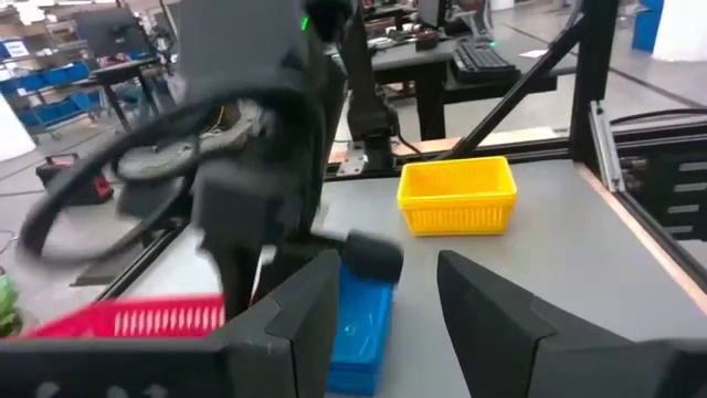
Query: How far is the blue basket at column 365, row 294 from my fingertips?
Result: The gap is 338 mm.
